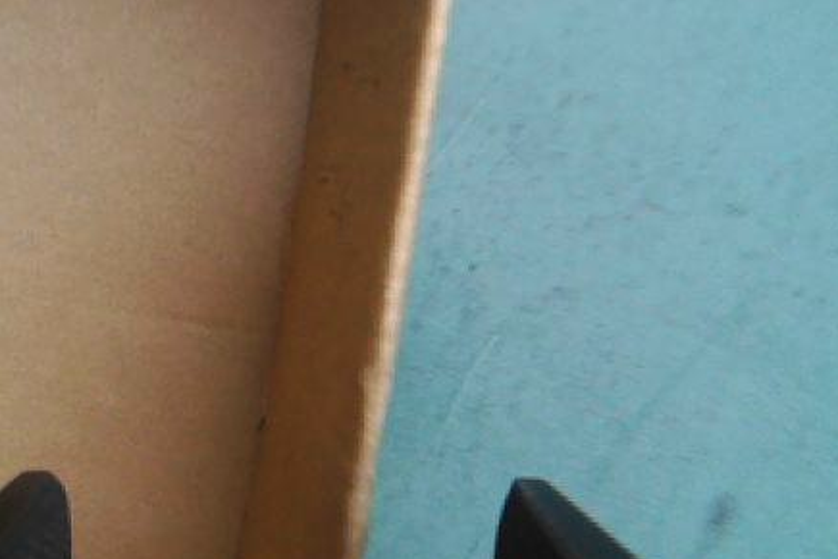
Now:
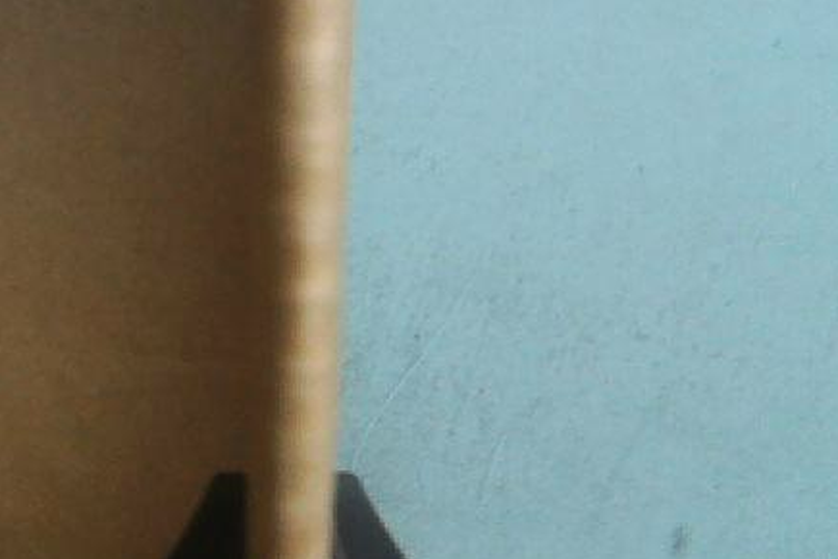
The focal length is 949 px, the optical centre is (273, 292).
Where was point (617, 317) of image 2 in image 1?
[705, 176]
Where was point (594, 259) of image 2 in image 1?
[689, 79]
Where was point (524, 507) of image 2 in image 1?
[505, 443]
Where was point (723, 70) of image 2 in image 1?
out of view
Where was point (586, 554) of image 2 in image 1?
hidden
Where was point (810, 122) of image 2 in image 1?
out of view
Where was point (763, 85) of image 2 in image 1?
out of view
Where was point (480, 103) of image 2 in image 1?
out of view
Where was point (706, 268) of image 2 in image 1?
out of view
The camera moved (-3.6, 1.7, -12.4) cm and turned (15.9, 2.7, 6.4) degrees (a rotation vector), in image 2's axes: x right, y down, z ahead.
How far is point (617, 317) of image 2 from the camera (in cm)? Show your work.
In image 1: (705, 176)
Lens distortion: small
Corrected for the turn = (705, 176) rotated by (-15.9, -2.7, -6.4) degrees = (651, 396)
Shift in y = 396 - 317 = 79 px
Pixels from centre = 396 - 292 = 104 px
Depth = (focal length × move down - pixels from centre × move ahead) / shift = (949 × 1.7 - 104 × (-12.4)) / 79 = (1613.3 - (-1289.6)) / 79 = 2902.9 / 79 = 36.7 cm
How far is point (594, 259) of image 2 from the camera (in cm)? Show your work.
In image 1: (689, 79)
Lens distortion: small
Corrected for the turn = (689, 79) rotated by (-15.9, -2.7, -6.4) degrees = (615, 307)
Shift in y = 307 - 259 = 48 px
Pixels from centre = 307 - 292 = 15 px
Depth = (focal length × move down - pixels from centre × move ahead) / shift = (949 × 1.7 - 15 × (-12.4)) / 48 = (1613.3 - (-186)) / 48 = 1799.3 / 48 = 37.5 cm
